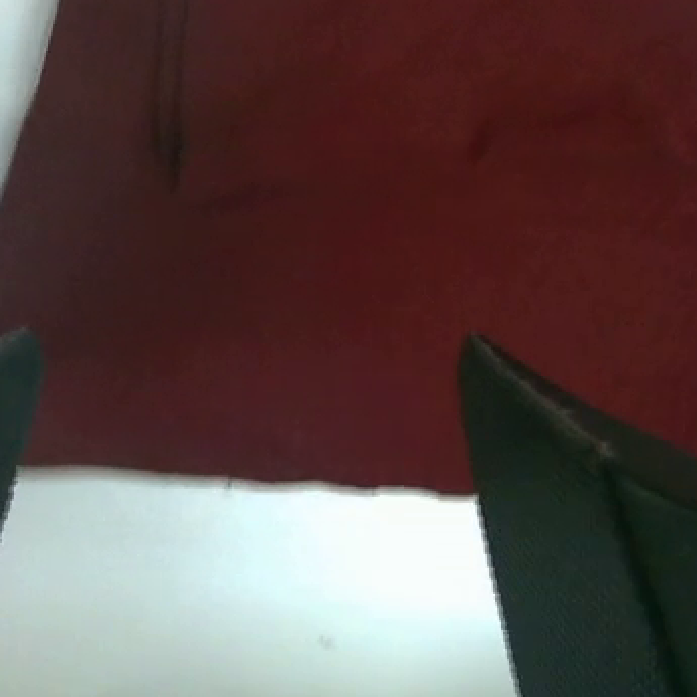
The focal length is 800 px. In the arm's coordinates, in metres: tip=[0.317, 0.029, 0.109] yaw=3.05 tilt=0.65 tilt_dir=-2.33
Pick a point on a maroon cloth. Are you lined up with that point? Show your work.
Maroon cloth: pixel (524, 53)
Where the gripper would land if it went straight down: (116, 197)
Gap right in the image ≈ 0.138 m
Gap up in the image ≈ 0.034 m
Image right, in the arm's axes = (cos(yaw), sin(yaw)) = (cos(3.05), sin(3.05)) = (-0.996, 0.091)
Image up, in the arm's axes = (-sin(yaw), cos(yaw)) = (-0.091, -0.996)
Move = gap right · image right + gap up · image up = 0.138 · (-0.996, 0.091) + 0.034 · (-0.091, -0.996) = (-0.141, -0.021) m
Target = tip + move = (0.317, 0.029) + (-0.141, -0.021) = (0.176, 0.008) m
Distance to move = √((-0.141)² + (-0.021)²) = 0.143 m
Lined up (within 0.02 m)? 0.143 ≥ 0.02, so no
